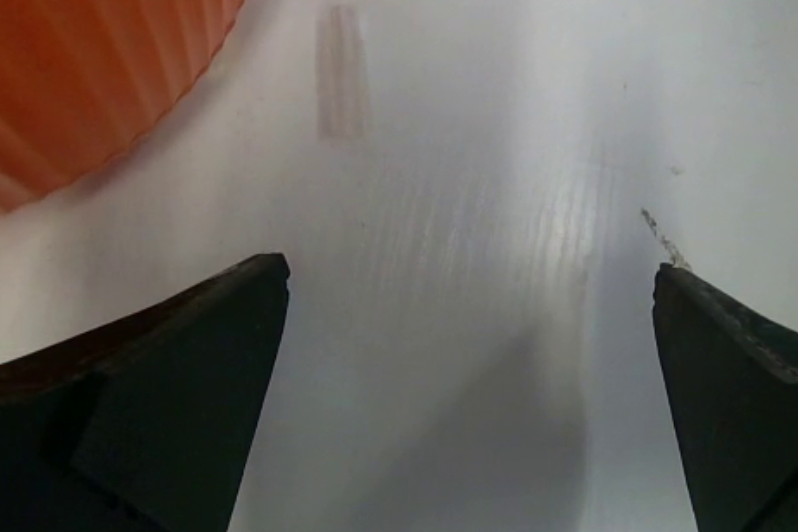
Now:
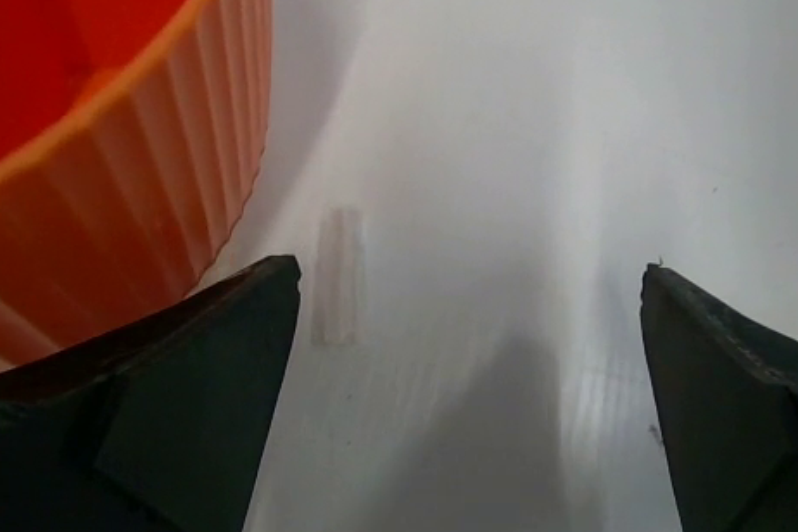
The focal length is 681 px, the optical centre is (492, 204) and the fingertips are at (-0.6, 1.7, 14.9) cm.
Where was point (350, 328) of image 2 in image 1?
[357, 122]
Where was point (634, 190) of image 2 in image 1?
out of view
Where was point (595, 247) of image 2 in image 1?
[583, 48]
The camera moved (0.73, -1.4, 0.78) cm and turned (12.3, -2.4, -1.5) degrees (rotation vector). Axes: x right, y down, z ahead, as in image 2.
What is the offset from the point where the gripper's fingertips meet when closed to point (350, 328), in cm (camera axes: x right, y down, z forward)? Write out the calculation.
In image 1: (357, 122)
Lens distortion: small
Corrected for the turn = (357, 122) rotated by (-12.3, 2.4, 1.5) degrees = (387, 266)
Shift in y = 266 - 328 = -62 px
Pixels from centre = 266 - 204 = 62 px
Depth = (focal length * move down - pixels from centre * move ahead) / shift = (681 * (-1.4) - 62 * 0.78) / (-62) = (-953.4 - 48.36) / (-62) = -1001.76 / (-62) = 16.2 cm
Right of the camera = (x - centre x) * depth / focal length = (350 - 492) * 16.2 / 681 = -3.4 cm
Down from the camera = (y - centre y) * depth / focal length = (328 - 204) * 16.2 / 681 = 2.9 cm
Offset = (right, down, depth) - fingertips = (-3.4, 2.9, 16.2) - (-0.6, 1.7, 14.9) = (-2.8, 1.2, 1.3) cm
Between the fingers? maybe
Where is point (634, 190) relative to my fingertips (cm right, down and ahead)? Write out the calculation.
In image 1: out of view, so can't triangulate
Depth ≈ 20.1 cm
Right of the camera = (x - centre x) * depth / focal length = (634 - 492) * 20.1 / 681 = 4.2 cm
Down from the camera = (y - centre y) * depth / focal length = (190 - 204) * 20.1 / 681 = -0.4 cm
Offset = (right, down, depth) - fingertips = (4.2, -0.4, 20.1) - (-0.6, 1.7, 14.9) = (4.8, -2.1, 5.2) cm
Between the fingers? no
